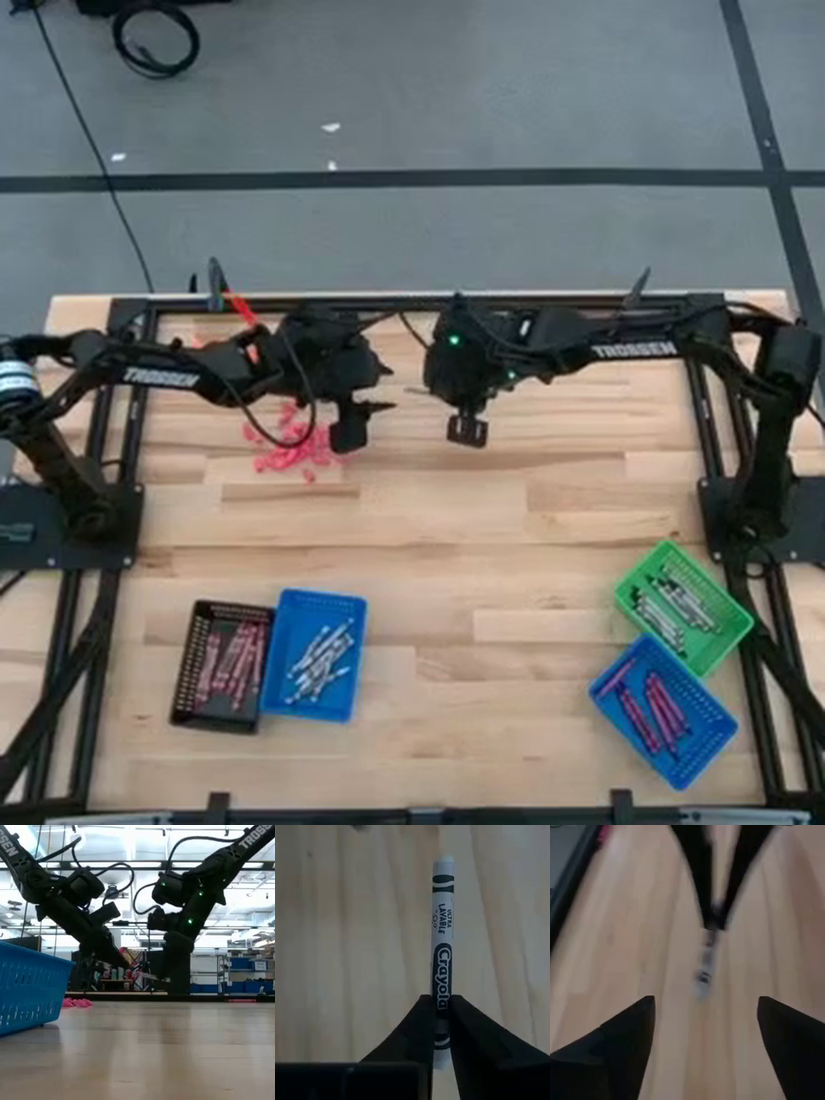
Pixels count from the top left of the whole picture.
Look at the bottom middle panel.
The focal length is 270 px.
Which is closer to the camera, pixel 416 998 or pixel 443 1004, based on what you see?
pixel 443 1004

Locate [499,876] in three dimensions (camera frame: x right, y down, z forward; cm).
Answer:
(6.0, -6.0, 18.6)

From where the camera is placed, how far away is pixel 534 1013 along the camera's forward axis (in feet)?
0.57

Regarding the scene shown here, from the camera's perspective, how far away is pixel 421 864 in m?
0.18

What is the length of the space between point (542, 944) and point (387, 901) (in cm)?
10.8

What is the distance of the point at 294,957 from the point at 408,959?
2.70 inches

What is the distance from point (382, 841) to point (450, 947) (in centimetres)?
11.3

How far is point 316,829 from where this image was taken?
17.7cm

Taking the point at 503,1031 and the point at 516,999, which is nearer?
the point at 503,1031

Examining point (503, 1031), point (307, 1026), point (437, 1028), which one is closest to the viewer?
point (503, 1031)

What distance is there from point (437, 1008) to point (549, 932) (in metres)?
0.12

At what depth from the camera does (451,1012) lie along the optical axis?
94 millimetres

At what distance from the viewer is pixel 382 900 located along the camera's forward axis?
174 mm

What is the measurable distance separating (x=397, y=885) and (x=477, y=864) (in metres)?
0.06

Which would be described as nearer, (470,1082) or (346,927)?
(470,1082)

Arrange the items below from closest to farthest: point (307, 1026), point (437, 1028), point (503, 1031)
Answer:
1. point (503, 1031)
2. point (437, 1028)
3. point (307, 1026)

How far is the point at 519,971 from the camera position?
0.580 ft

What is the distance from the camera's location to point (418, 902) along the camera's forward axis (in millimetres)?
177

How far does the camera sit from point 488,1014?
17.0 cm

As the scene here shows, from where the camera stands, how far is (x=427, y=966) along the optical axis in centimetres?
17.1

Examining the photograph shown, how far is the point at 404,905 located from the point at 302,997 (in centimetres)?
8.4

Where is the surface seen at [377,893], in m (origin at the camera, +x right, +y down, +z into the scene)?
(-0.023, -0.044, 0.175)

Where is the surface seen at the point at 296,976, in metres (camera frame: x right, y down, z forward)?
(-0.069, 0.008, 0.162)
